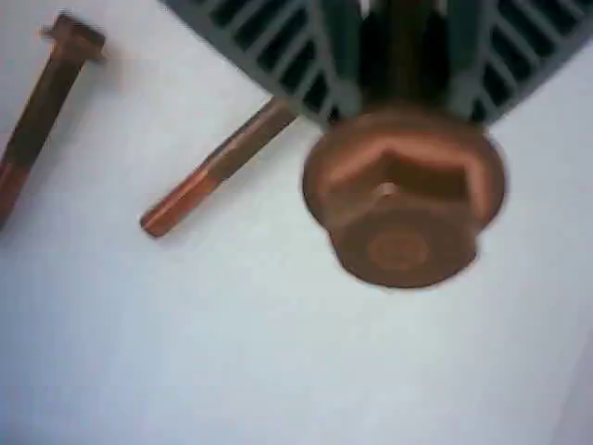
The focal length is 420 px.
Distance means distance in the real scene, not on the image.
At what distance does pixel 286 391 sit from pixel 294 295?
66 millimetres

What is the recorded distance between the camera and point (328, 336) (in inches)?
11.36

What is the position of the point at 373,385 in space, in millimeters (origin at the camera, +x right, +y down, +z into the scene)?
(53, 111, 287)

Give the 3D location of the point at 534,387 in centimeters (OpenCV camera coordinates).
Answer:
(16.0, 11.1, 28.2)

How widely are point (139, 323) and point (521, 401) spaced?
0.872 ft

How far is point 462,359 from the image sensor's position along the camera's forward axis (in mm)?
285

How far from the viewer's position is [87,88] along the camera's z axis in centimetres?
29.4

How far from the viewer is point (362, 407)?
287 millimetres

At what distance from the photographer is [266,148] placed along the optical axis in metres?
0.29

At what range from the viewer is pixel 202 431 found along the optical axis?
0.29m

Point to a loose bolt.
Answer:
(217, 176)

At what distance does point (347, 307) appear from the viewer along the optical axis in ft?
0.94

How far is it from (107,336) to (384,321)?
0.632ft

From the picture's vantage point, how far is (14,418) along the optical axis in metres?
0.29

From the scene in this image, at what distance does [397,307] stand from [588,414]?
0.15m
